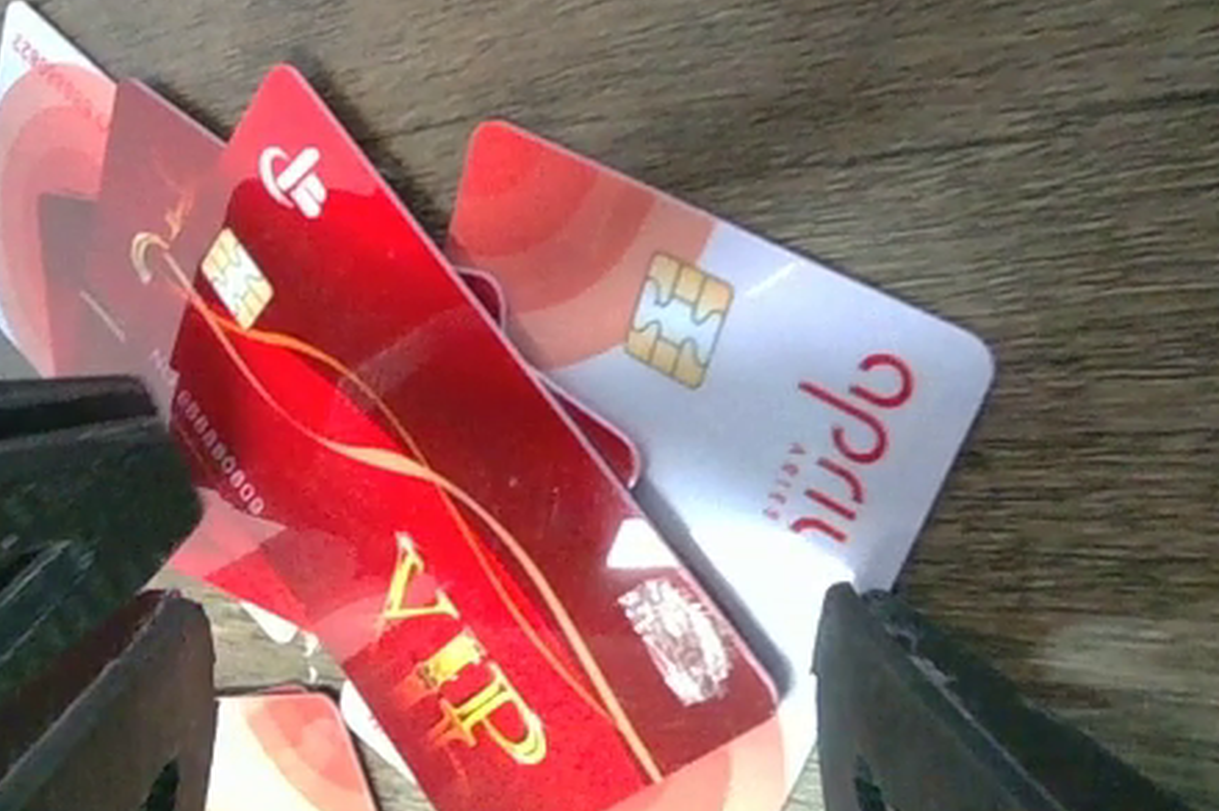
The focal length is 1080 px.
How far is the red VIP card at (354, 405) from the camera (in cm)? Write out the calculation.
Real span ≈ 8.8 cm
Edge pixels: (193, 186), (637, 791)
Apparent span = √((637 − 193)² + (791 − 186)²) = 750 px
Depth = focal length × real span ÷ apparent span = 1080 × 8.8 ÷ 750 = 12.7 cm
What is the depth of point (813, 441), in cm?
9.6
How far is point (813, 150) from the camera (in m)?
0.091
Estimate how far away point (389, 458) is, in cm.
12.5
